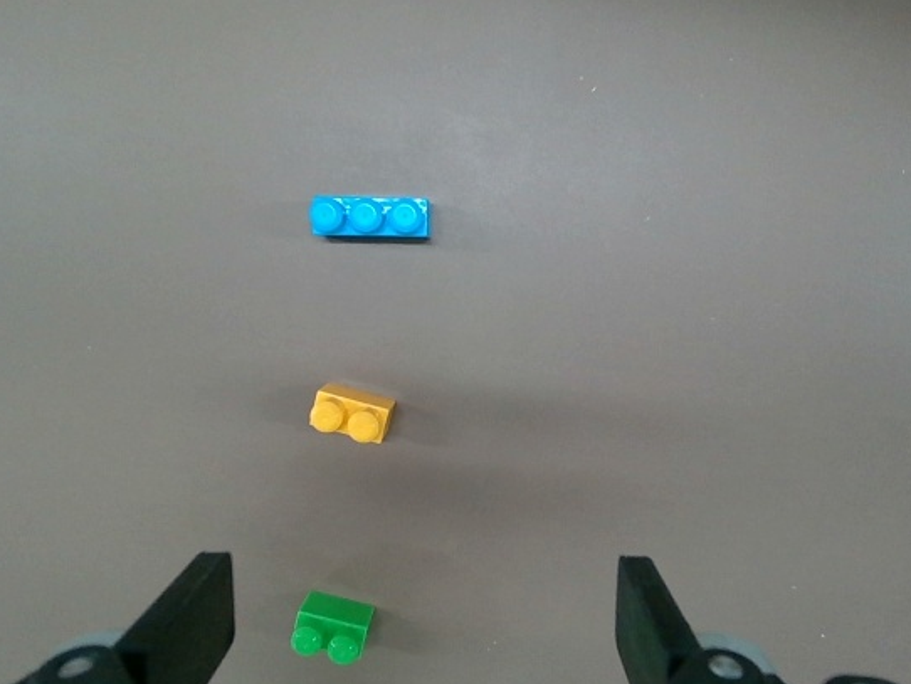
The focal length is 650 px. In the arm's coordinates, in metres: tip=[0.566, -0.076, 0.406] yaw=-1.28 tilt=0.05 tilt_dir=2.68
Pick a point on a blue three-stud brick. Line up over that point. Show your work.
Blue three-stud brick: at (370, 217)
Spot straight below the gripper: (475, 334)
Gap right in the picture ≈ -0.080 m
Gap up in the picture ≈ 0.101 m
Picture right, in the arm's axes = (cos(yaw), sin(yaw)) = (cos(-1.28), sin(-1.28)) = (0.287, -0.958)
Picture up, in the arm's axes = (-sin(yaw), cos(yaw)) = (0.958, 0.287)
Move = gap right × picture right + gap up × picture up = -0.080 × (0.287, -0.958) + 0.101 × (0.958, 0.287) = (0.074, 0.106) m
New position = tip + move = (0.566, -0.076) + (0.074, 0.106) = (0.640, 0.030) m
Length of the move = √(0.074² + 0.106²) = 0.129 m
Lined up already (within 0.02 m)? 0.129 ≥ 0.02, so no
